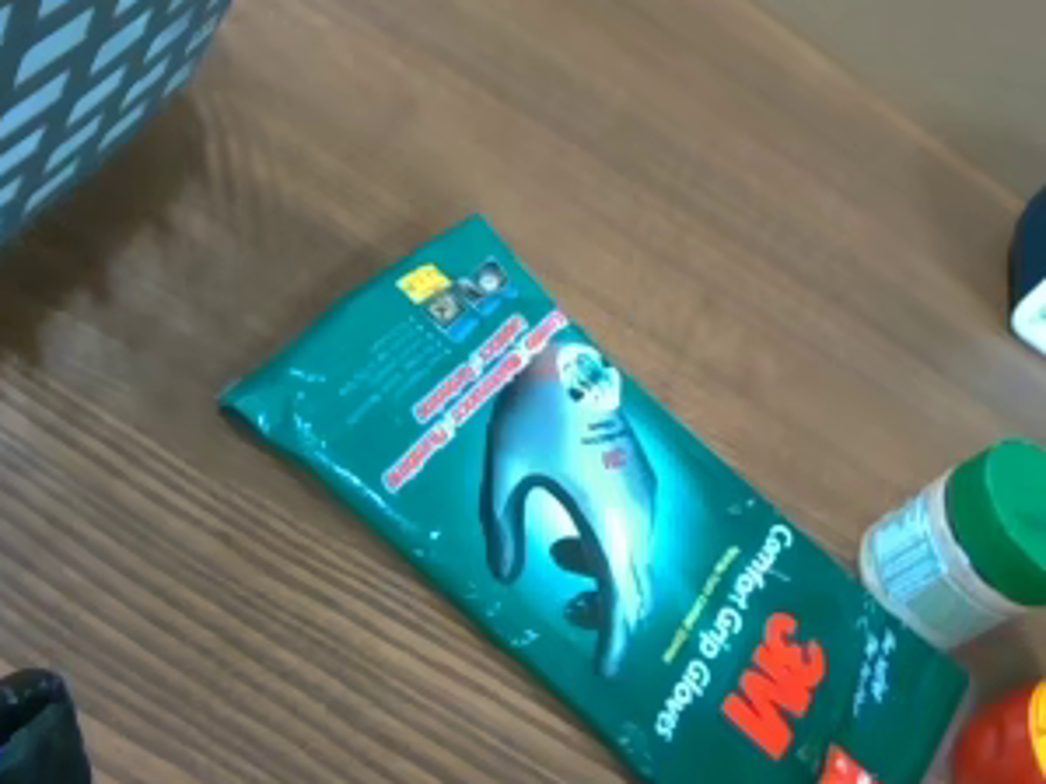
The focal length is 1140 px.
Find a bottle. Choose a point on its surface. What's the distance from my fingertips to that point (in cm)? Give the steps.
Where the fingertips would meet: pixel (627, 730), depth ≈ 9.5 cm
Bottle: pixel (988, 547), depth ≈ 44.4 cm
Forward = object depth - fingertip depth = 44.4 - 9.5 = 34.9 cm
Right of the fingertips ≈ 13.8 cm
Down from the fingertips ≈ 5.2 cm
Straight-line distance = sqrt(forward^2 + right^2 + down^2) = sqrt(34.9^2 + 13.8^2 + 5.2^2) = 37.9 cm
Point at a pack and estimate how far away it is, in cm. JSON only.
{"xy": [449, 400], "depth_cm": 41.4}
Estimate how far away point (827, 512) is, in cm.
51.5
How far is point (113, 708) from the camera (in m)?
0.317
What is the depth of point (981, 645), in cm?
51.8
